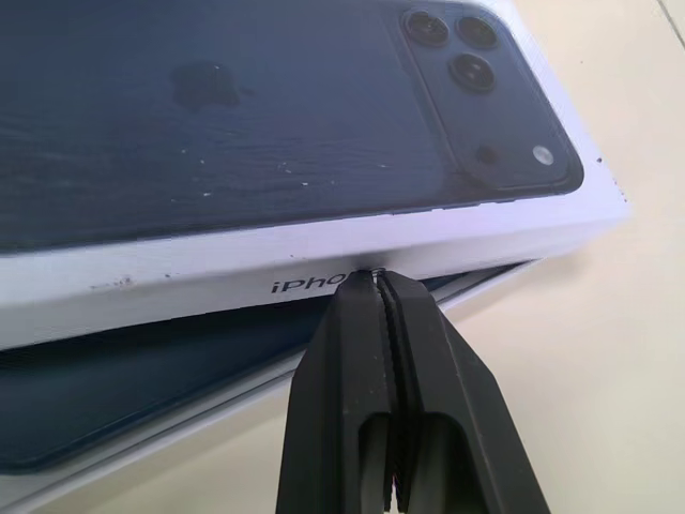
1. Work out how far the shallow white box at (146, 441) is from the camera's viewpoint. Measure in mm.
roughly 96 millimeters
2. How far off is the shallow white box at (146, 441) from point (395, 91)? Measure in mm.
roughly 107 millimeters
3. How far does point (448, 38) lie from the point of view of this shot? Measure in mm.
roughly 127 millimeters
